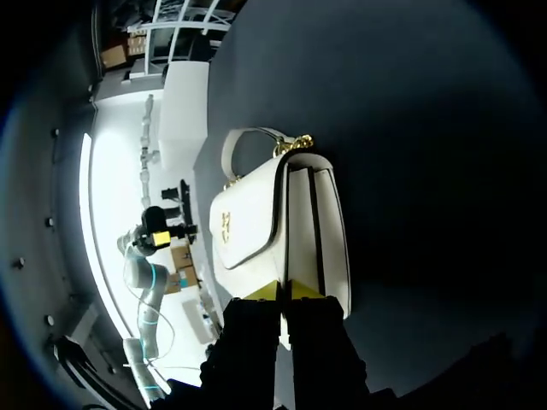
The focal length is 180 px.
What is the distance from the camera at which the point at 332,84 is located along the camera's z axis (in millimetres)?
113

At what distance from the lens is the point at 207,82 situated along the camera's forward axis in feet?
1.411

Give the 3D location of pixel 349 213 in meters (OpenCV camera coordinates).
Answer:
(0.048, 0.000, 0.125)

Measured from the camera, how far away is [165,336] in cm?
203.7

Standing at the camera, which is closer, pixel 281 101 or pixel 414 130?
pixel 414 130

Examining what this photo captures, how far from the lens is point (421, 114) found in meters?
0.068

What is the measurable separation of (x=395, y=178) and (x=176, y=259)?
2.756 metres

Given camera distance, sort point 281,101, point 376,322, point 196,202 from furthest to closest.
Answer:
1. point 196,202
2. point 281,101
3. point 376,322

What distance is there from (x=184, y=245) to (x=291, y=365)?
256.3 cm

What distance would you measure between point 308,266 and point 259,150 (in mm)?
160

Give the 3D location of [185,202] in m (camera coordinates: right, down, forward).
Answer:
(-1.000, -0.101, 1.686)

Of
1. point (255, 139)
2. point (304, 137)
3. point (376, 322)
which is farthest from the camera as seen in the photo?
point (255, 139)

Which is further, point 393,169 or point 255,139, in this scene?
point 255,139

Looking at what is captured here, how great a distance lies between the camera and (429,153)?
71mm

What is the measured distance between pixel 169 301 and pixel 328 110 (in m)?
3.212

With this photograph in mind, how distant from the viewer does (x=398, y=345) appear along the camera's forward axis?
0.091m

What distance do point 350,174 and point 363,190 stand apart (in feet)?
0.050

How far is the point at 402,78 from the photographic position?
0.069 m

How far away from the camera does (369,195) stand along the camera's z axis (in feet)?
0.360

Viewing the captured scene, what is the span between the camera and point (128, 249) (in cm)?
39.4

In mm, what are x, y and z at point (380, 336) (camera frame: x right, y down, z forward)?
(79, 100, 106)

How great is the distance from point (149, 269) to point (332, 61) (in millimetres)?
668

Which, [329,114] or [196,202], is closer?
[329,114]
